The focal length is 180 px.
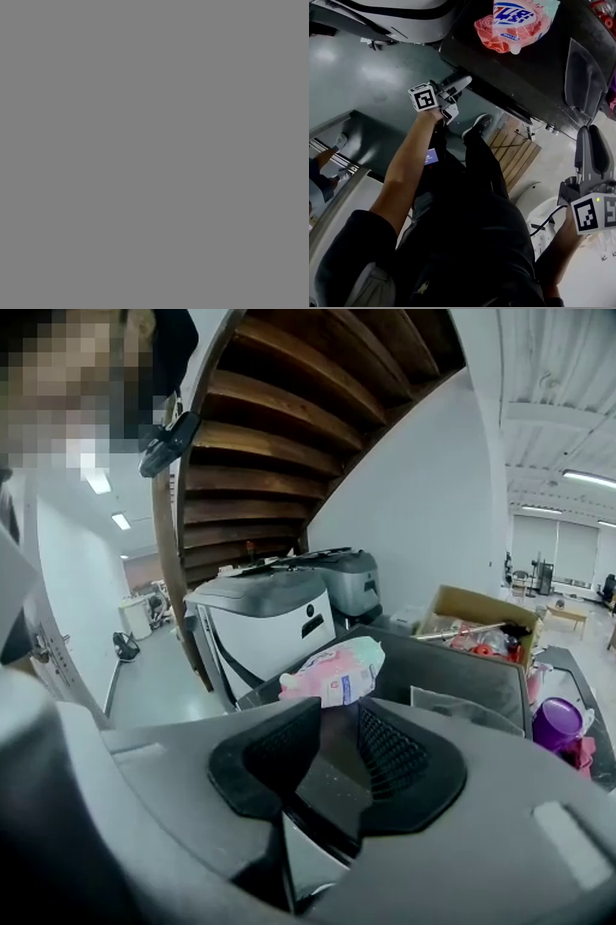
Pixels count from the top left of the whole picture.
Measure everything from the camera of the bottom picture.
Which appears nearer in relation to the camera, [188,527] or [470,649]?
[470,649]

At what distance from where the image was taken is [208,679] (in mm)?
1636

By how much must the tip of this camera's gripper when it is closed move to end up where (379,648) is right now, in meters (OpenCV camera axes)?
(0.165, 0.029, 0.314)

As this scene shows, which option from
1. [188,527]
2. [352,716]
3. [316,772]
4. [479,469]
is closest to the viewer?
[316,772]

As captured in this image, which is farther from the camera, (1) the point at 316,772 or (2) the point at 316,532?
(2) the point at 316,532

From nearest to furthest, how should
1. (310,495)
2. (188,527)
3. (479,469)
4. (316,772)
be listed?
(316,772), (479,469), (188,527), (310,495)

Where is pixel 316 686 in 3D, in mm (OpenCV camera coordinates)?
(14, 127, 323)

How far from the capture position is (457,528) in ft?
2.914

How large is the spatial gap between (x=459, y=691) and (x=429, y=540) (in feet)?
3.846

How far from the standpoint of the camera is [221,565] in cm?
181.4

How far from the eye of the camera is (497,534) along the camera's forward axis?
2.632 feet

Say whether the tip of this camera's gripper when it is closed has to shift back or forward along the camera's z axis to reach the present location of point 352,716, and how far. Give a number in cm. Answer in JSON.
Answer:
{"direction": "forward", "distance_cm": 22.6}

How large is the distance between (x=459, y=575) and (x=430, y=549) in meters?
0.289

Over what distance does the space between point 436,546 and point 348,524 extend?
781mm

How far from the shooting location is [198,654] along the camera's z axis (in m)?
1.542

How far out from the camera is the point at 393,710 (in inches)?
3.25

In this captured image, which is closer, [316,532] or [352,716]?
[352,716]

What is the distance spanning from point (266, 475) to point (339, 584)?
947 mm

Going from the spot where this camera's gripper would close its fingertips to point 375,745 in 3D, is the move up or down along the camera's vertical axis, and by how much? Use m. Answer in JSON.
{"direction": "down", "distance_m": 0.022}

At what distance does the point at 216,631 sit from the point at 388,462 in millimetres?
1553

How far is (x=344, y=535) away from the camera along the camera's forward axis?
1556mm

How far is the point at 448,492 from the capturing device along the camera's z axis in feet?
2.719

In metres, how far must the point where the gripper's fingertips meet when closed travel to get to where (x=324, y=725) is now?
0.276

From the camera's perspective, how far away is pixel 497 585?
1114mm

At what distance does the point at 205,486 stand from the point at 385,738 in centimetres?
133.8

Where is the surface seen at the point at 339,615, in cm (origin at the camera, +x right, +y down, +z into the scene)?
(20.9, -0.4, 122.9)

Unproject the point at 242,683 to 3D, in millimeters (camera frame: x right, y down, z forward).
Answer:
(-274, 274, 723)
